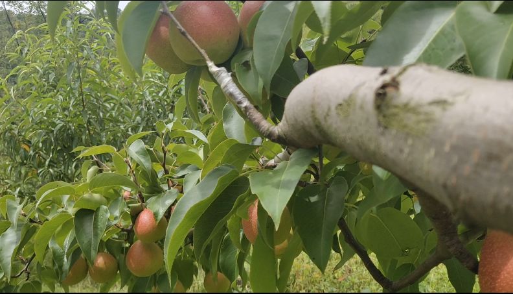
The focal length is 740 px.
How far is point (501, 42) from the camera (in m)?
0.571
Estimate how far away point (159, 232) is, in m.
1.110
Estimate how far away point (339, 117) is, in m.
0.527
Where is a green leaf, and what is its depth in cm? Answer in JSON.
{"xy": [193, 209], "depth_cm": 73.7}
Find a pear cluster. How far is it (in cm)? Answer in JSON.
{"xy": [146, 245], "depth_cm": 118.3}
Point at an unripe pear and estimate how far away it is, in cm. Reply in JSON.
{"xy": [164, 48], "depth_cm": 75.7}
